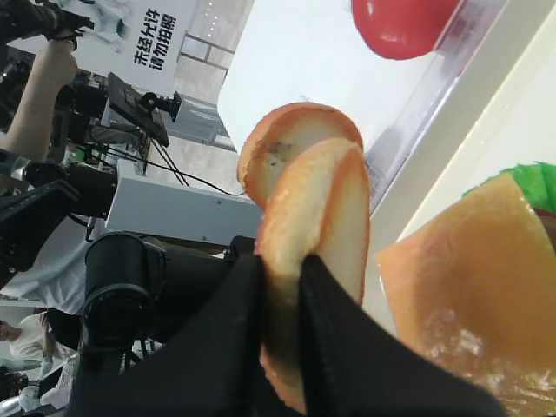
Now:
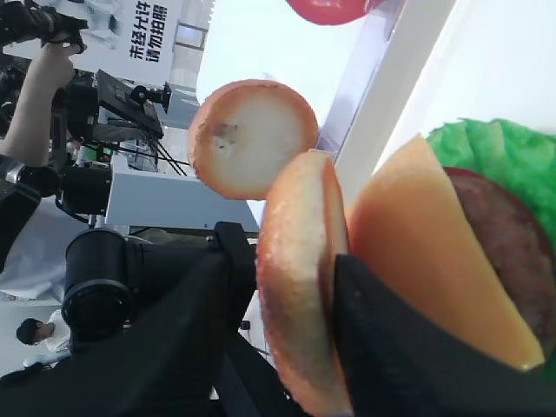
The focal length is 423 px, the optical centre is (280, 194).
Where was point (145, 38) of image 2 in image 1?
[151, 45]
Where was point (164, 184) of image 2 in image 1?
[170, 193]
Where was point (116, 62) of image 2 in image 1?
[120, 65]
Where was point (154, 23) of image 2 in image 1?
[161, 31]
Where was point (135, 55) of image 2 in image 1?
[139, 60]
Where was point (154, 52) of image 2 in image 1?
[158, 60]
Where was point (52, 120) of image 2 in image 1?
[54, 118]
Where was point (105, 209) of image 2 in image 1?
[107, 213]
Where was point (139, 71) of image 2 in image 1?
[142, 77]
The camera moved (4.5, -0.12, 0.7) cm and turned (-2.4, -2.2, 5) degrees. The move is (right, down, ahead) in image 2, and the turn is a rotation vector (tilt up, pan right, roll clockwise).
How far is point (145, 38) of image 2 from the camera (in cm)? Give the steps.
Same point in image 1: (151, 45)
Lens distortion: small
Without the rotation = (151, 45) rotated by (2.4, 2.2, -5) degrees = (153, 38)
Shift in x = 153 - 145 = 8 px, too small to triangulate
Depth by eye ≈ 250.6 cm
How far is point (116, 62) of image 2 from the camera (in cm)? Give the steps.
Same point in image 1: (120, 65)
Lens distortion: small
Without the rotation = (120, 65) rotated by (2.4, 2.2, -5) degrees = (125, 61)
Shift in x = 125 - 116 = 9 px, too small to triangulate
Depth by eye ≈ 253.2 cm
